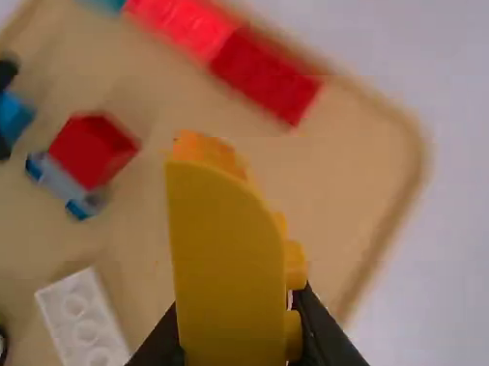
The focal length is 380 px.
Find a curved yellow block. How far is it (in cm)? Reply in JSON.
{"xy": [220, 269], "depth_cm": 6.7}
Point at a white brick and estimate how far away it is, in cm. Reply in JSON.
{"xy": [82, 330], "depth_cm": 20.3}
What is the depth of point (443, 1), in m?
0.257
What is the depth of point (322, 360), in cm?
6.2
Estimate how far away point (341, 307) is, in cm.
22.6
